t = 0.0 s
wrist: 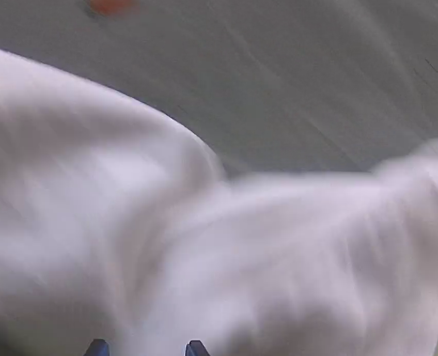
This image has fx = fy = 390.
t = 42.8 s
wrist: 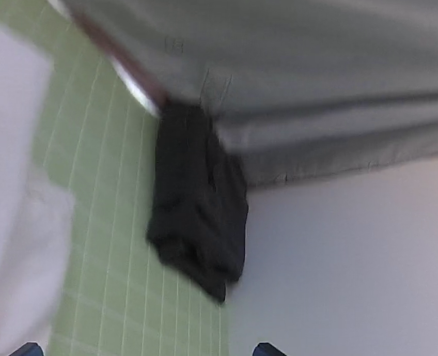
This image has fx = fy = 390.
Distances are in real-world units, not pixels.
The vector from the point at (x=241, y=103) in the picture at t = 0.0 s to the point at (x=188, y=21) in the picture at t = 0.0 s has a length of 5.4 inches.
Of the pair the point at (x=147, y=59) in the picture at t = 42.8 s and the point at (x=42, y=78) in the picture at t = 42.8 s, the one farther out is the point at (x=147, y=59) in the picture at t = 42.8 s.
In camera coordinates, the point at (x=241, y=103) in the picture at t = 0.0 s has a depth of 21.5 inches.
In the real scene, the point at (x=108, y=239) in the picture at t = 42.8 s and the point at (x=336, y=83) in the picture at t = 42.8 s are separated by 17.6 inches, point to point.
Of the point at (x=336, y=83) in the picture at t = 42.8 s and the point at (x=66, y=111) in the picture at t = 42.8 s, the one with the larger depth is the point at (x=336, y=83) in the picture at t = 42.8 s.
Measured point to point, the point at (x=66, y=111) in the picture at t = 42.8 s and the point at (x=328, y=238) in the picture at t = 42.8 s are 19.7 inches apart.
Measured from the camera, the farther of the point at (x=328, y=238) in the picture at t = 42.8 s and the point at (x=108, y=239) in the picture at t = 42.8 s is the point at (x=328, y=238) in the picture at t = 42.8 s.
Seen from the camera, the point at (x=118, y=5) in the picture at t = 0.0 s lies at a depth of 18.8 inches.
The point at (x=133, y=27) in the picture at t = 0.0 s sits 19.6 inches from the camera.
